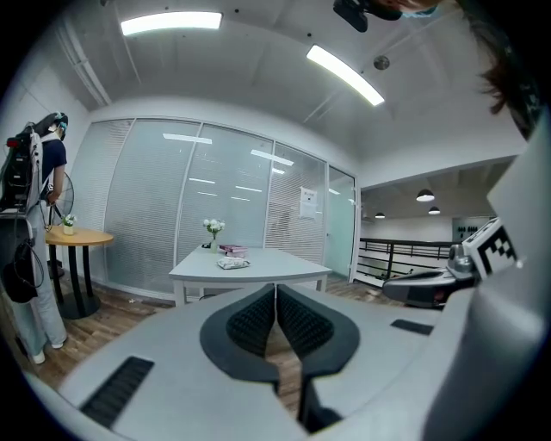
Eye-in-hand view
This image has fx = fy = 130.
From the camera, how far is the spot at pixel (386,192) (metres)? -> 2.928 metres
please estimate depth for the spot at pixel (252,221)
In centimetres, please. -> 170.3 centimetres
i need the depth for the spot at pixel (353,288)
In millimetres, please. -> 2157 millimetres
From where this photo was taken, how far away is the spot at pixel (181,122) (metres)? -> 1.342 metres
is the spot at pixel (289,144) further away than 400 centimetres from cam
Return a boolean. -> false
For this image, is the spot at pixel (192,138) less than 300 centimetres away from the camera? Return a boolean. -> true
